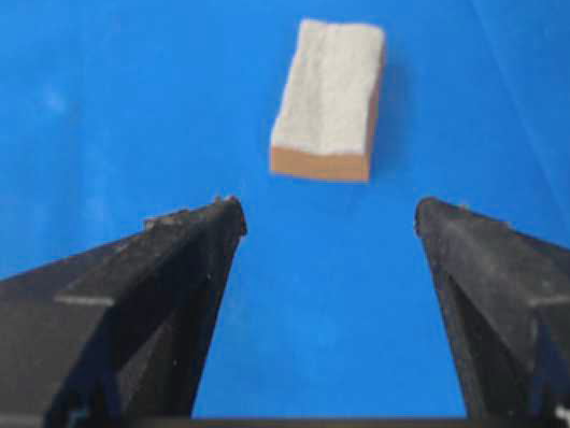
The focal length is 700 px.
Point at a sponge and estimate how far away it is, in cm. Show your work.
Location: (327, 115)
Endpoints: (283, 94), (377, 106)
Size in pixels = sqrt((377 - 283)**2 + (106 - 94)**2) = 95 px
Physical size ~ 5.8 cm
Depth = focal length * physical size / size in pixels = 700 * 5.8 / 95 = 42.7 cm
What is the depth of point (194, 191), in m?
0.419
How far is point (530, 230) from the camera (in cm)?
40.1
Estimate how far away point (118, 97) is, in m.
0.459
